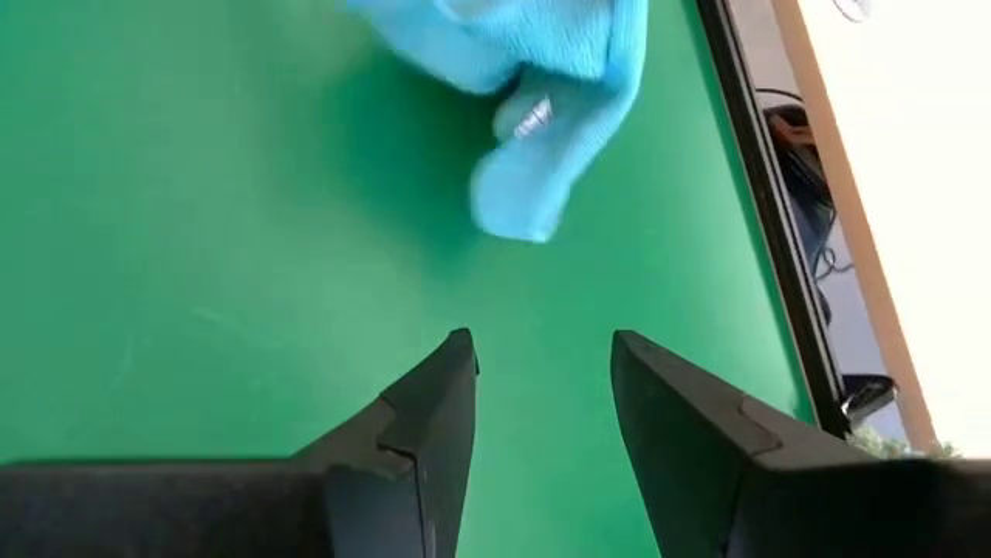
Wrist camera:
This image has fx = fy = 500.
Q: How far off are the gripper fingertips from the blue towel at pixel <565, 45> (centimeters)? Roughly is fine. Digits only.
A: 19
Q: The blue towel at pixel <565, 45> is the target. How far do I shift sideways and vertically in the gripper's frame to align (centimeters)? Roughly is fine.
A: right by 2, then up by 8
